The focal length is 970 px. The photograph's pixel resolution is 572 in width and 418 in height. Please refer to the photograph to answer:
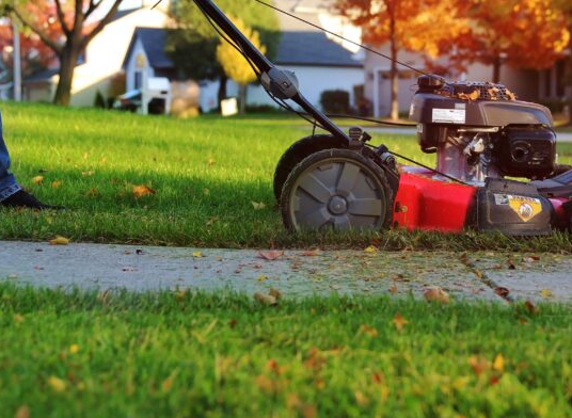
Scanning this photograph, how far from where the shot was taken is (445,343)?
2.52 meters

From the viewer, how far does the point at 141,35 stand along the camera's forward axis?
57318 millimetres

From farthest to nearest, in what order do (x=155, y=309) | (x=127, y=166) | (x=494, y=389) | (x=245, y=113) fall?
1. (x=245, y=113)
2. (x=127, y=166)
3. (x=155, y=309)
4. (x=494, y=389)

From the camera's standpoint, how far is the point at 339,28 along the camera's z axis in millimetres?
62666

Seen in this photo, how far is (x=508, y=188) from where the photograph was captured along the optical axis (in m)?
4.42

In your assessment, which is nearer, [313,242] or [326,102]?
[313,242]

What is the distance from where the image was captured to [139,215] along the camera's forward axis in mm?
4772

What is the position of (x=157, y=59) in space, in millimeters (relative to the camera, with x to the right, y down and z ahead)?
(-7335, -8559, 55614)

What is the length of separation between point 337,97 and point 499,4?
85.5 ft

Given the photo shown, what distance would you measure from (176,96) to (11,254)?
37243 mm

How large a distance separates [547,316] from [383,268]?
2.97 ft

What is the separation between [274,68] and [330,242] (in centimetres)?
88

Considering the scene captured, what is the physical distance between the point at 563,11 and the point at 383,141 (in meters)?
12.2

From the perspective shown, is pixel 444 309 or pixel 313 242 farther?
pixel 313 242

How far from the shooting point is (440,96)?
179 inches

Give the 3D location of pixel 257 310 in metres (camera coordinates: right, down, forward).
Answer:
(-0.08, 0.30, 2.92)

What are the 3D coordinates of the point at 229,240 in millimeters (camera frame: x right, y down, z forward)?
(-245, 138, 4290)

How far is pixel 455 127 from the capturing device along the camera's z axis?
178 inches

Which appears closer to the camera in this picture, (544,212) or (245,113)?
(544,212)

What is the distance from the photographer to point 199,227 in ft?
14.5

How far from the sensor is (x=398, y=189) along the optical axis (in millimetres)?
4363

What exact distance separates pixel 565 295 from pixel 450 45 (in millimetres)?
30323

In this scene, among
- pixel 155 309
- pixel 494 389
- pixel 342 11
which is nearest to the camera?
pixel 494 389
